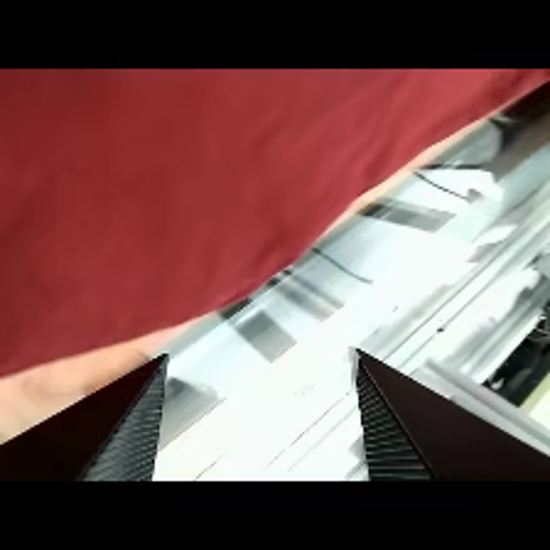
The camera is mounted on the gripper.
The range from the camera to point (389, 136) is 10.8 in.
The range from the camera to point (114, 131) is 6.8 in.
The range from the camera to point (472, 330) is 19.5 in.
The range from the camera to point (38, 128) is 6.2 in.
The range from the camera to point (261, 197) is 9.2 in.
